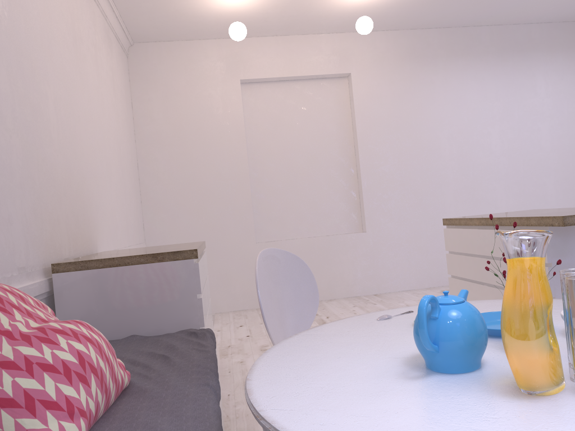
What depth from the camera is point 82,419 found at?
1.07 metres

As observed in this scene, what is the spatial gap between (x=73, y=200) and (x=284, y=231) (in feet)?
9.78

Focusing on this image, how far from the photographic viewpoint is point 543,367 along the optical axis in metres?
0.77

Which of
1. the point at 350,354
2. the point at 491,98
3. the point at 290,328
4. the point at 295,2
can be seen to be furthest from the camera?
the point at 491,98

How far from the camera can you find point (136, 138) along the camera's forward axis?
5227 millimetres

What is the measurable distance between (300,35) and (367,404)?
5176mm

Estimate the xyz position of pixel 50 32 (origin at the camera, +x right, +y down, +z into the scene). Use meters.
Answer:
(-1.29, -0.99, 2.70)

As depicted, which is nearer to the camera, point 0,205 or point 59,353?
point 59,353

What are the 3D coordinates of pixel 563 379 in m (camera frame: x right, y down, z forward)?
(0.45, 0.27, 0.81)

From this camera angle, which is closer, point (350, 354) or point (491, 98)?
point (350, 354)

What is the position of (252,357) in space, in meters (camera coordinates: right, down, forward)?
(-0.24, 0.99, 3.47)

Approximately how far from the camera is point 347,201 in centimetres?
565

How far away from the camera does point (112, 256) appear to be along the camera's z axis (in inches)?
93.4

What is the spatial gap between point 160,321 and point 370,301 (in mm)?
3195

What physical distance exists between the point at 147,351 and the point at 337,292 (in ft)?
12.3

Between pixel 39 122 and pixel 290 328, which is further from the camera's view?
pixel 39 122

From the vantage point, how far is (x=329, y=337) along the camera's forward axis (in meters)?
1.29

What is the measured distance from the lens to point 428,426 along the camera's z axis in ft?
2.37

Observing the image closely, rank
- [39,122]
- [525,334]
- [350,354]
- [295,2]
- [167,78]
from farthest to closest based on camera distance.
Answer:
[167,78]
[295,2]
[39,122]
[350,354]
[525,334]

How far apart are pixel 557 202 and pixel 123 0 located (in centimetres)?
511

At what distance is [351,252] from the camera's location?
5501mm

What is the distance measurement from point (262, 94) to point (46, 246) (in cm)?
364

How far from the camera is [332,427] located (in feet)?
2.45
